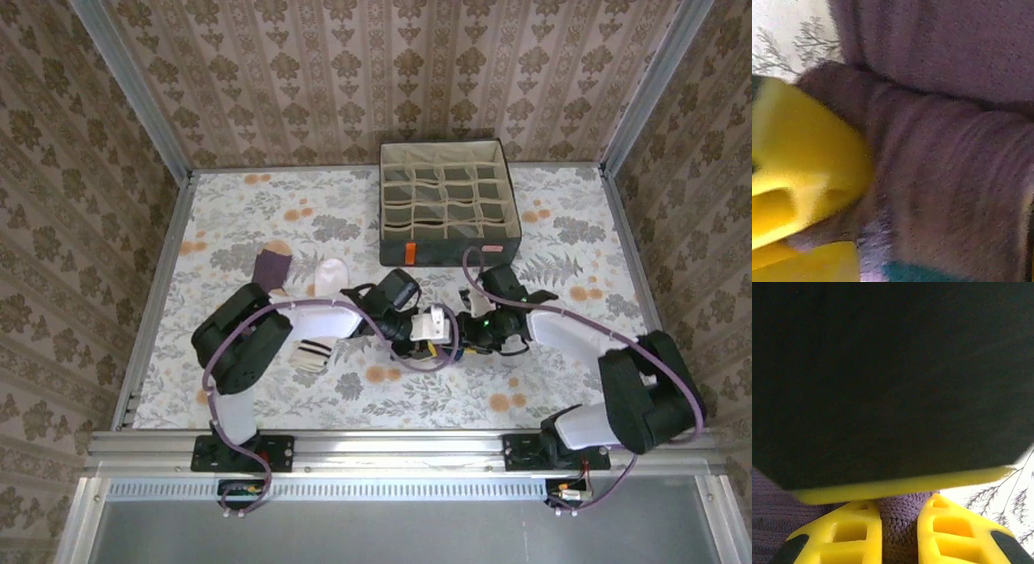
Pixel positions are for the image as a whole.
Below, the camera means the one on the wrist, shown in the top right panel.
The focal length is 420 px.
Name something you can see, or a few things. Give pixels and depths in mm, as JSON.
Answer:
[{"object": "purple sock", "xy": [965, 47], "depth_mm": 106}, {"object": "thick roll", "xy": [959, 187], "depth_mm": 94}]

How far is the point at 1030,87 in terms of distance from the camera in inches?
3.84

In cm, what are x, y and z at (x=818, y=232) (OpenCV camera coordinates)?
(-1.8, 2.2, 10.8)

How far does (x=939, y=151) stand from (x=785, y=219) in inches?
1.49

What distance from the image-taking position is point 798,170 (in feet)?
0.30

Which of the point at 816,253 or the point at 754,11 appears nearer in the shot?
the point at 816,253

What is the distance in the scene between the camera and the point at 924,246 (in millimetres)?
101

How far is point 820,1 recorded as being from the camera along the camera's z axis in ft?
0.47

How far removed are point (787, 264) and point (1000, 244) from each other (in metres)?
0.04

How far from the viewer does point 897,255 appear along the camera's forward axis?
107 mm

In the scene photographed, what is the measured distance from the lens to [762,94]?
0.340 feet

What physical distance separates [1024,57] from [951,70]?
22 millimetres

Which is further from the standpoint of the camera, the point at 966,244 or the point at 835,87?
the point at 835,87

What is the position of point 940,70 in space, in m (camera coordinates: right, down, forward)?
(0.013, -0.019, 0.113)

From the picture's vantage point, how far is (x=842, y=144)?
0.11 m

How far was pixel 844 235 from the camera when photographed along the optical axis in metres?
0.10

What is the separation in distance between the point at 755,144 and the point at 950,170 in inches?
1.65

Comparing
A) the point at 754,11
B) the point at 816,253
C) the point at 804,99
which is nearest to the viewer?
the point at 816,253
